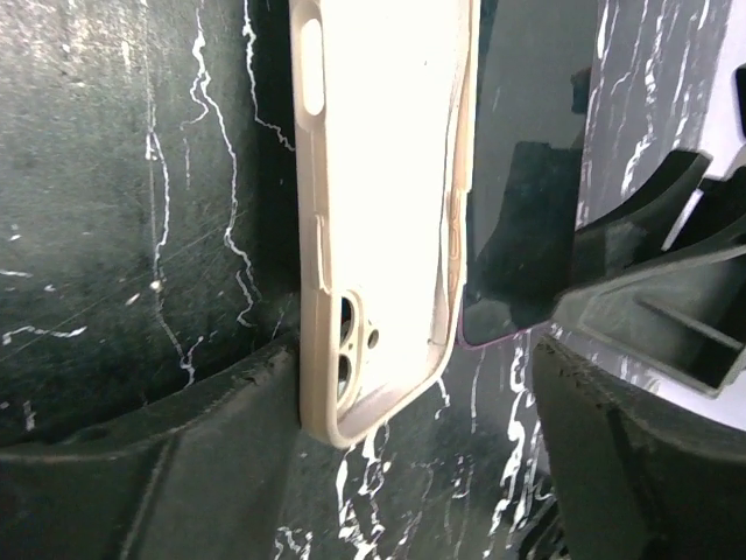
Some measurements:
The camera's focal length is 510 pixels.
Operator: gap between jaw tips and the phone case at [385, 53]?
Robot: 81 mm, roughly.
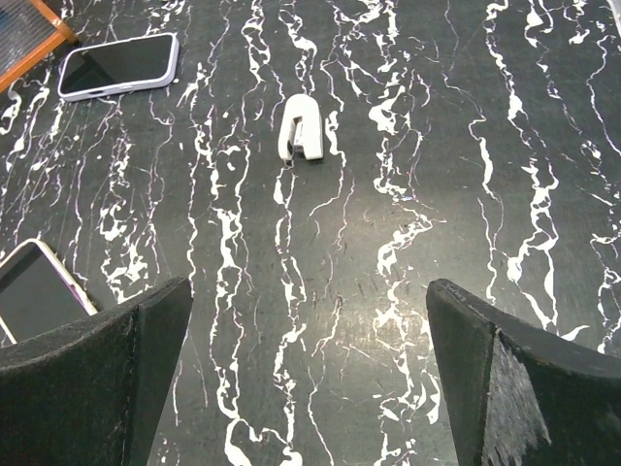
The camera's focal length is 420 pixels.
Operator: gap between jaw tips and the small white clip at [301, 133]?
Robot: 285 mm, roughly.
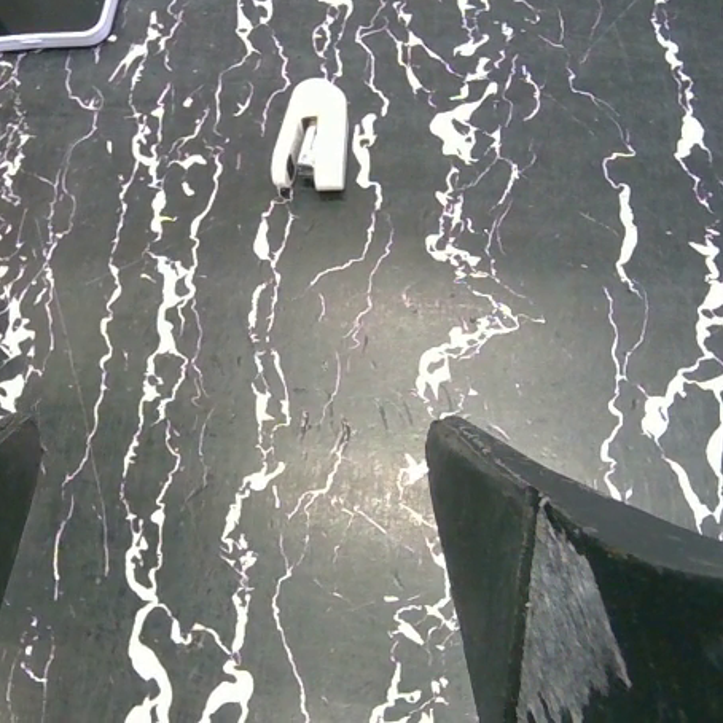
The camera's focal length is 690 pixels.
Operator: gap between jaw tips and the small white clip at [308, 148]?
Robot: 281 mm, roughly.
